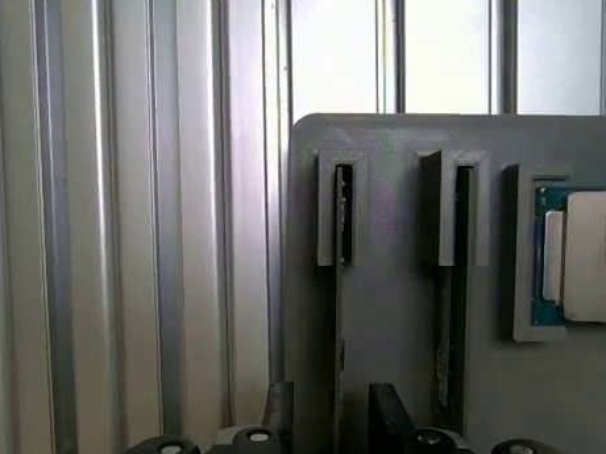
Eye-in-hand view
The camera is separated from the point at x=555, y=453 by one hundred millimetres.
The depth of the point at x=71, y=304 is one hundred eighty-six millimetres.
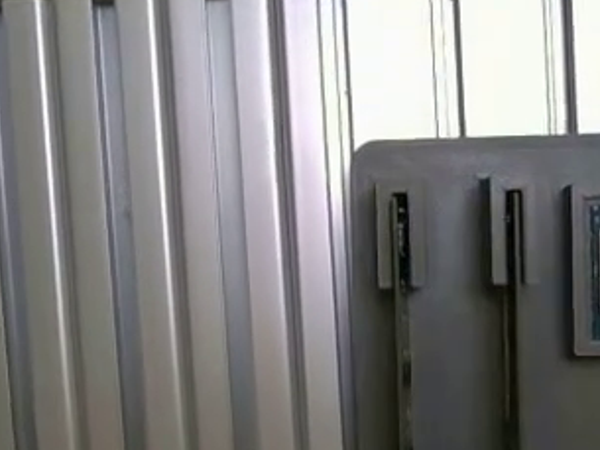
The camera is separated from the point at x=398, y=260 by two hundred forty-four millimetres.
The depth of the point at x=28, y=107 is two hundred ninety-two millimetres.
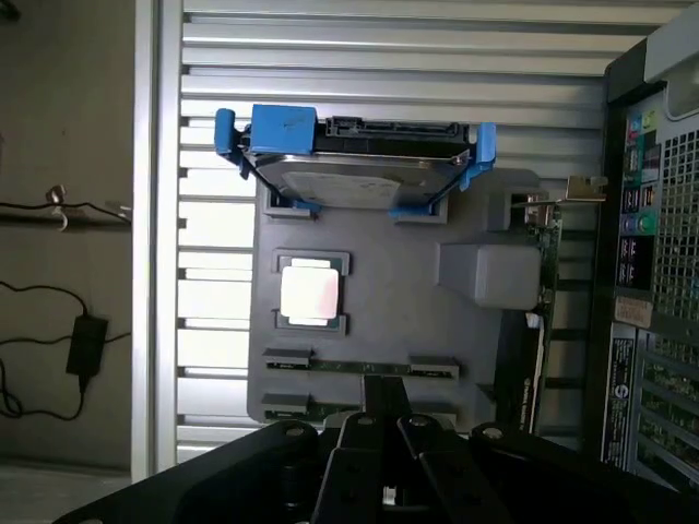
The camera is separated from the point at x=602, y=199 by two hundred ten millimetres.
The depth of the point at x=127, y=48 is one thousand one hundred eighty millimetres.
